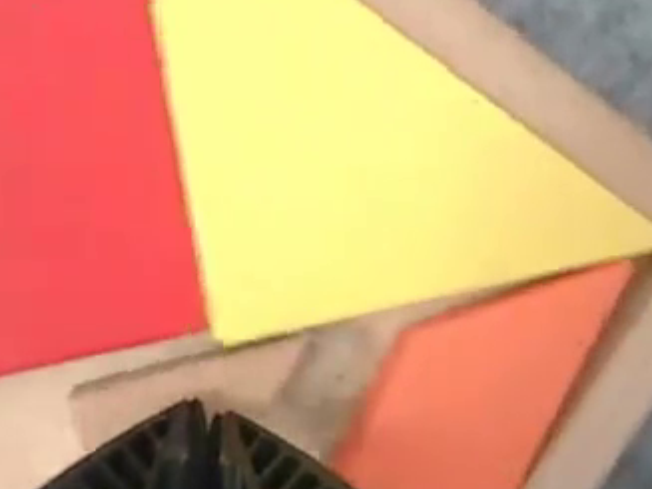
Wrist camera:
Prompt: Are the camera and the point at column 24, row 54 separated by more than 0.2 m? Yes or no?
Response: No.

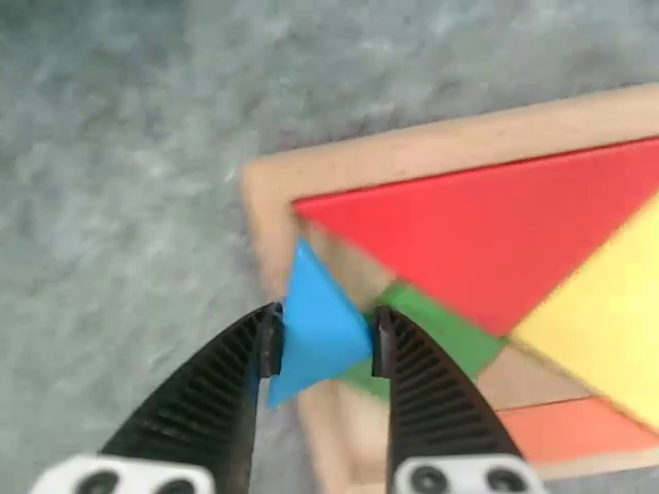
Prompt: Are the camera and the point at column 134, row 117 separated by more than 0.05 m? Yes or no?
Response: Yes.

